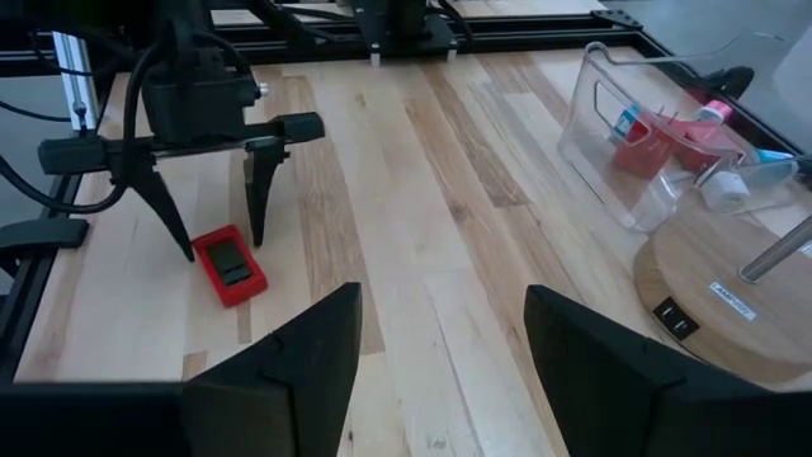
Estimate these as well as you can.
Q1. Suppose the picture were reflected as in a mirror. Where would the pale strip sit relative to the gripper, left or right?
A1. left

Q2. If horizontal pixel positions are counted from the image's right edge, is the pale strip's value smaller or larger than the gripper's?
A2. smaller

